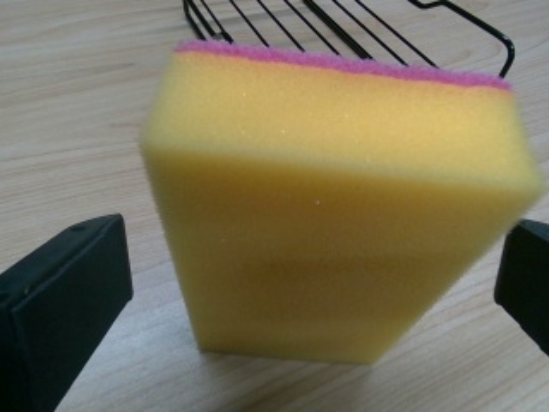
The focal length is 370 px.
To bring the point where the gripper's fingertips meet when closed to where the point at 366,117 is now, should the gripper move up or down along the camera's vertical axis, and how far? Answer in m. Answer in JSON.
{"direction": "up", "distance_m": 0.024}

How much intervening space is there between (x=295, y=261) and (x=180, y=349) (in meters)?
0.086

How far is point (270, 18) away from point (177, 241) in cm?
27.7

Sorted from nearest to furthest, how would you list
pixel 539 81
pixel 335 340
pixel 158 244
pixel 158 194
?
pixel 158 194
pixel 335 340
pixel 158 244
pixel 539 81

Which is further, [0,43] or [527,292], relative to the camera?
[0,43]

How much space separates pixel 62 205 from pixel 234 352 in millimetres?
111

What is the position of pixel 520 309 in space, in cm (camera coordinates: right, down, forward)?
(5.7, 2.4, 8.6)

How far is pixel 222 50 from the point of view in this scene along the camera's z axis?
0.075m

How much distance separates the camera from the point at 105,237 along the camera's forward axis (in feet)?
0.265

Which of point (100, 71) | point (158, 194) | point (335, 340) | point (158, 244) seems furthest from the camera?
point (100, 71)

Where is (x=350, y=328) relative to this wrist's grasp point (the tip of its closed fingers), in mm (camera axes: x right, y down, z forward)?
(14, 31, 3)

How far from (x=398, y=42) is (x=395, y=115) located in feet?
0.874

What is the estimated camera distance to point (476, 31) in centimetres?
31.5

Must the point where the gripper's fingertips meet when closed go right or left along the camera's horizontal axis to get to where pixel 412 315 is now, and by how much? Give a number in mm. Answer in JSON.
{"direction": "right", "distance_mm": 29}

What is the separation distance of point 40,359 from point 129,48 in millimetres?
252

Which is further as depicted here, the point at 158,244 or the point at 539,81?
the point at 539,81

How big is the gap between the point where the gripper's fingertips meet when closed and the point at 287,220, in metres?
0.041

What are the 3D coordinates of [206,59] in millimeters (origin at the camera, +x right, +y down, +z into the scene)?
(-13, -29, 73)

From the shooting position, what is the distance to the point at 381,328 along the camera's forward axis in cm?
11.4

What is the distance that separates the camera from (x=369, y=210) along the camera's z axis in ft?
0.227

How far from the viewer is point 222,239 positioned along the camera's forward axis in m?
0.080

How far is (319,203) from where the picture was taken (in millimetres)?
69

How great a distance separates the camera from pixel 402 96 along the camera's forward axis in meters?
0.072

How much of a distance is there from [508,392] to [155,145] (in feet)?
0.535

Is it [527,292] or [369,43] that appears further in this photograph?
[369,43]

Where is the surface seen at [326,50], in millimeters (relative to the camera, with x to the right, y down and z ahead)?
(40, -119, 285)

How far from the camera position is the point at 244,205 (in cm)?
7.0
